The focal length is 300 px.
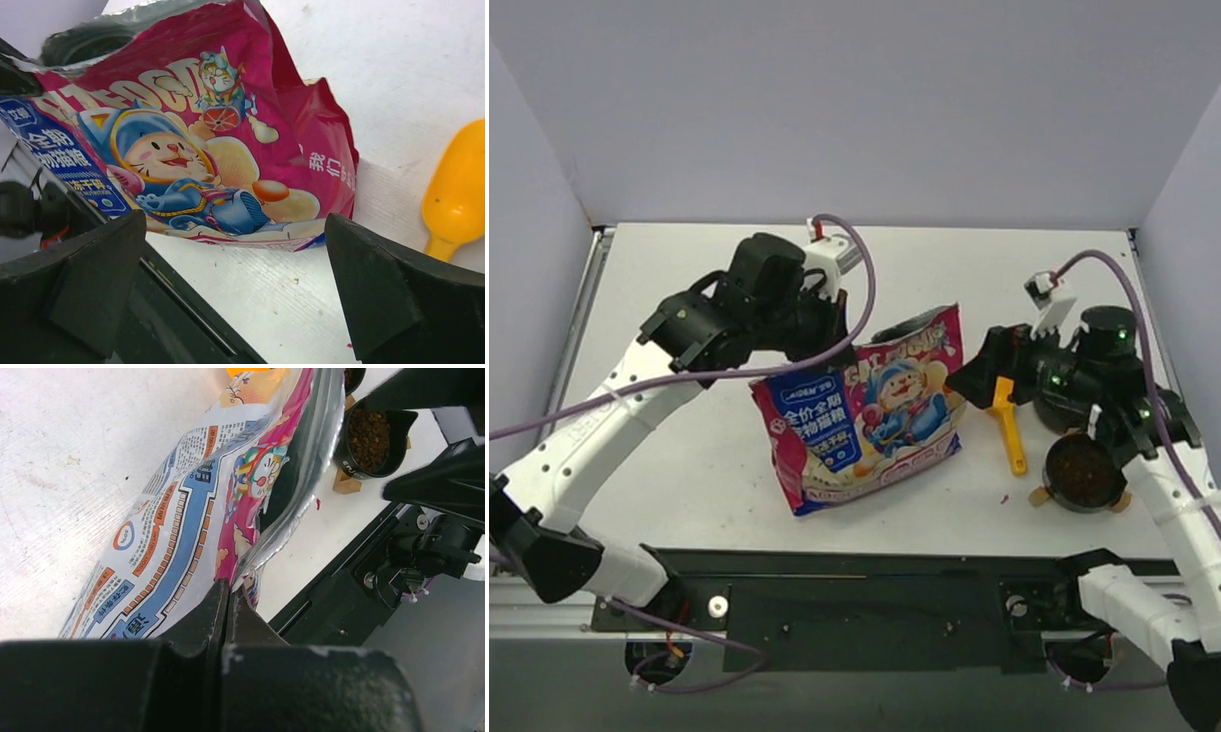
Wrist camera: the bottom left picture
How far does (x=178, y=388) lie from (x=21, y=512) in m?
0.263

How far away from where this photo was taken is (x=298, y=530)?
1.600 ft

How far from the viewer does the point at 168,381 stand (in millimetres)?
412

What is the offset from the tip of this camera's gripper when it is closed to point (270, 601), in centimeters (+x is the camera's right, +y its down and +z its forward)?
(5.1, 5.9, 32.5)

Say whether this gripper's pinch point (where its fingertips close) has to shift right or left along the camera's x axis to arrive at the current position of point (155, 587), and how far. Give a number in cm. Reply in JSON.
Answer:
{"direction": "left", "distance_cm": 4.6}

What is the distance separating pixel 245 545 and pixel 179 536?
0.185 ft

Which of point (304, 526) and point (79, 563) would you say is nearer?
point (79, 563)

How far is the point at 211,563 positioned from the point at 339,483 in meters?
0.401

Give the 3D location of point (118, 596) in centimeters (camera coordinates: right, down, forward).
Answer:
(-7.7, 2.7, 18.8)

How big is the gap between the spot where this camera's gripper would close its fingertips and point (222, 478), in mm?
60

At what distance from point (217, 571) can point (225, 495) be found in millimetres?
41

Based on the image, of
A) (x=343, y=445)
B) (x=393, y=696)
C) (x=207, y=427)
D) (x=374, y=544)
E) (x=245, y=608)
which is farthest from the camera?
(x=374, y=544)

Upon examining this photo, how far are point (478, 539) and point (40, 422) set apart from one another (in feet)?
1.937

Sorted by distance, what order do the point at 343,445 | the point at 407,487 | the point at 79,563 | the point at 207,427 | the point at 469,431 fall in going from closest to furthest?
the point at 407,487
the point at 207,427
the point at 79,563
the point at 343,445
the point at 469,431

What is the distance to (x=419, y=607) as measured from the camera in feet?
1.924

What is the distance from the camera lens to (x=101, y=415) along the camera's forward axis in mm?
384

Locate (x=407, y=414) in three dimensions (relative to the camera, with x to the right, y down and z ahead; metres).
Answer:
(0.270, -0.224, 0.475)

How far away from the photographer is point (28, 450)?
1.176ft

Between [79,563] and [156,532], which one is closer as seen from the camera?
[156,532]

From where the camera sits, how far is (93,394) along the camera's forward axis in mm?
381

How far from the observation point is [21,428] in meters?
0.356

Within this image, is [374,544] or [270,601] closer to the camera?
[270,601]

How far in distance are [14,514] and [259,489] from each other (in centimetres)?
35.6

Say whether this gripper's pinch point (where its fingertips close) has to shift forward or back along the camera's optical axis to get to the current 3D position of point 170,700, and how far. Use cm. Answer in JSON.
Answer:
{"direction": "back", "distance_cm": 10.6}

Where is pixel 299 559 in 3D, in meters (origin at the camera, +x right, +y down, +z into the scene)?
(0.096, 0.011, 0.490)

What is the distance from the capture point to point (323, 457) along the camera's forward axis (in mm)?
125

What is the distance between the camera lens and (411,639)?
581mm
